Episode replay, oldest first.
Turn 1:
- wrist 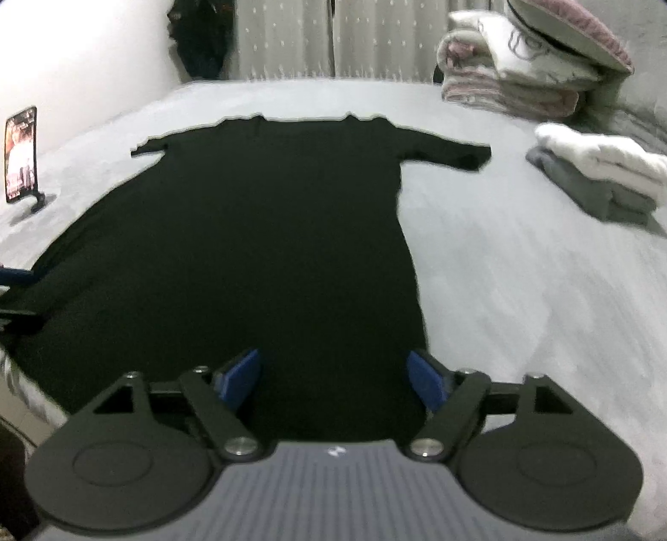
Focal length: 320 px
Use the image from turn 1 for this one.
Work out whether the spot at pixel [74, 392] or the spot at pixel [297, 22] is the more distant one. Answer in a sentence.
Out of the spot at pixel [74, 392] and the spot at pixel [297, 22], the one further from the camera is the spot at pixel [297, 22].

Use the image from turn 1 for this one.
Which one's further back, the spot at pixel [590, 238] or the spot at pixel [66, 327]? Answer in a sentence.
Comparing how far the spot at pixel [590, 238] and the spot at pixel [66, 327] are from the camera, the farther is the spot at pixel [590, 238].

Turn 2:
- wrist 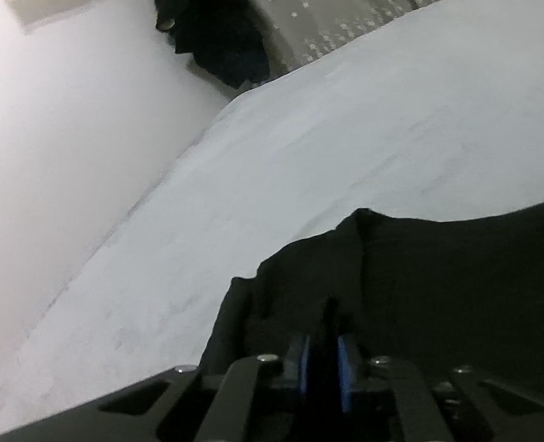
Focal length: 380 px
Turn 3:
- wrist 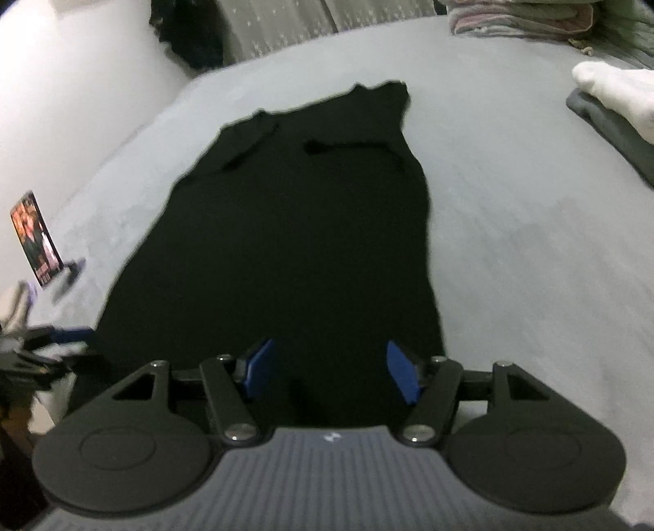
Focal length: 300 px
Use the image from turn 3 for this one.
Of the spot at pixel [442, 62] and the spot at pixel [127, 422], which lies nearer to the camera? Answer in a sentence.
Comparing the spot at pixel [442, 62] and the spot at pixel [127, 422], the smaller distance from the camera belongs to the spot at pixel [127, 422].

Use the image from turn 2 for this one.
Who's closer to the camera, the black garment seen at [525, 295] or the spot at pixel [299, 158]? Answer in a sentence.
Of the spot at pixel [299, 158] and the black garment seen at [525, 295], the one nearer the lens is the black garment seen at [525, 295].

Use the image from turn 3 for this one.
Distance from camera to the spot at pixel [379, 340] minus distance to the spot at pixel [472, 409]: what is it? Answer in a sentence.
The spot at pixel [379, 340] sits deeper in the scene than the spot at pixel [472, 409], by 4.8cm.

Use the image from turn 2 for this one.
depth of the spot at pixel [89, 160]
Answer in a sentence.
The camera sees the spot at pixel [89, 160] at a depth of 169.9cm.

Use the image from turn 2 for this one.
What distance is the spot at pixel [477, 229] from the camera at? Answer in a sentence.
The range from the camera to the spot at pixel [477, 229] is 16.2cm.

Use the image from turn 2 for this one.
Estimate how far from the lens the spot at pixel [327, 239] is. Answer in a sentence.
The spot at pixel [327, 239] has a depth from the camera of 20.7cm.

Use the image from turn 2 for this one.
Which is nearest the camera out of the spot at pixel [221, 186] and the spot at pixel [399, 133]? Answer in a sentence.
Between the spot at pixel [221, 186] and the spot at pixel [399, 133], the one that comes first in depth is the spot at pixel [399, 133].

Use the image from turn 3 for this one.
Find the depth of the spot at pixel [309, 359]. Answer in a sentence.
The camera is separated from the spot at pixel [309, 359] by 17.8cm.

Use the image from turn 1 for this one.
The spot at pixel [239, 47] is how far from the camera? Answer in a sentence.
In camera coordinates, the spot at pixel [239, 47] has a depth of 210.0cm.

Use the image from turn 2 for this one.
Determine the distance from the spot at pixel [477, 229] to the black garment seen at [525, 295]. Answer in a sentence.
Going straight from the spot at pixel [477, 229] to the black garment seen at [525, 295] covers 5.8cm.

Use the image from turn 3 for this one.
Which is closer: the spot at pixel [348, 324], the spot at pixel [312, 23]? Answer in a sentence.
From the camera's viewpoint, the closer of the spot at pixel [348, 324] and the spot at pixel [312, 23] is the spot at pixel [348, 324].

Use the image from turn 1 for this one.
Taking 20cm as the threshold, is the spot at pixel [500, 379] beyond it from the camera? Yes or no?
No

